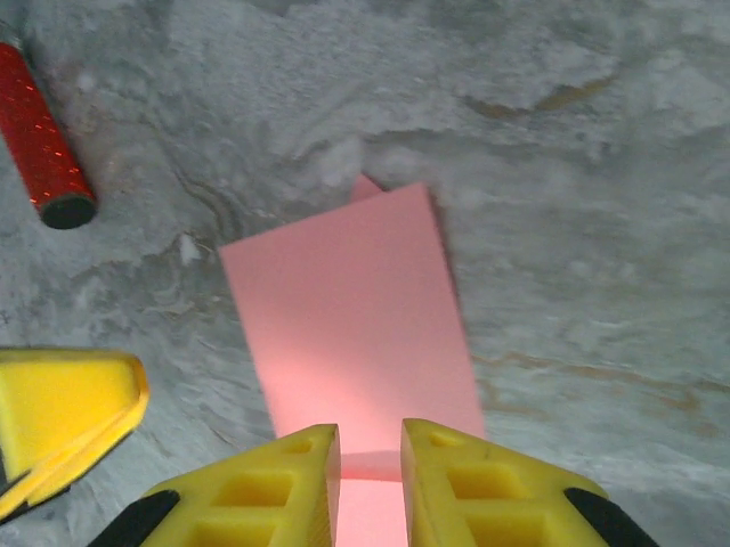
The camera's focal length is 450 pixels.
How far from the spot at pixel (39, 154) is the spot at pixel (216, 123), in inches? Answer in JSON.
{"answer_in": 8.2}

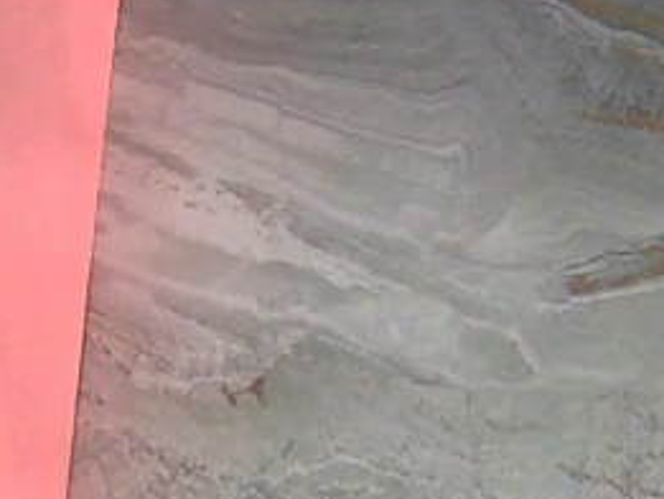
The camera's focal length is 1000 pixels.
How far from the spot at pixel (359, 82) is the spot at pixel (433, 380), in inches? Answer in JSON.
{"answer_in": 1.8}

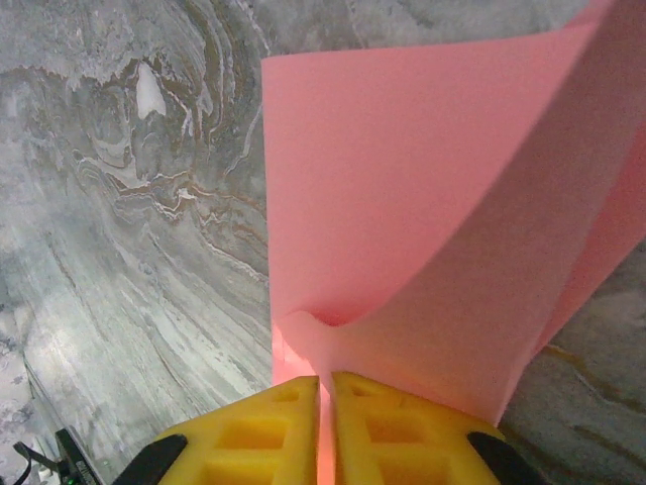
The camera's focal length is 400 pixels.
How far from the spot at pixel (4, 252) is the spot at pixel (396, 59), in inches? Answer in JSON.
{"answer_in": 23.1}

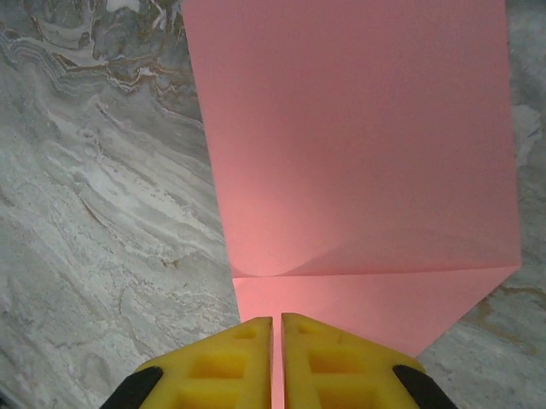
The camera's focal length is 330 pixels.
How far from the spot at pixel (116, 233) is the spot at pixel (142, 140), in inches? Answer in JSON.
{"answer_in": 2.2}

